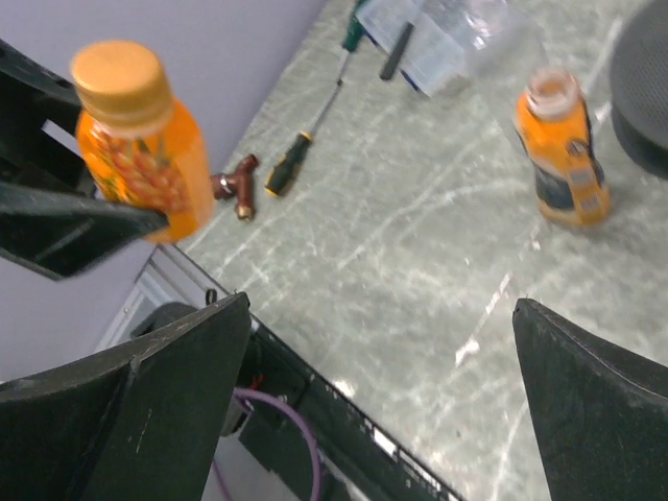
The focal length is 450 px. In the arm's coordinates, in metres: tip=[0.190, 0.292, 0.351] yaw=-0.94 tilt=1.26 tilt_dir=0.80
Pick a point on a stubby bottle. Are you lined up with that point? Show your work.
Stubby bottle: pixel (144, 157)
Spot straight below the gripper: (557, 376)
Gap right in the picture ~ -0.138 m
Gap up in the picture ~ 0.091 m
Picture right, in the arm's axes = (cos(yaw), sin(yaw)) = (cos(-0.94), sin(-0.94)) = (0.590, -0.808)
Picture up, in the arm's axes = (-sin(yaw), cos(yaw)) = (0.808, 0.590)
Move = gap right * picture right + gap up * picture up = -0.138 * (0.590, -0.808) + 0.091 * (0.808, 0.590) = (-0.008, 0.165) m
New position = tip + move = (0.190, 0.292) + (-0.008, 0.165) = (0.182, 0.457) m
Length of the move = sqrt((-0.008)**2 + 0.165**2) = 0.165 m
Lined up (within 0.02 m)? 0.165 >= 0.02, so no
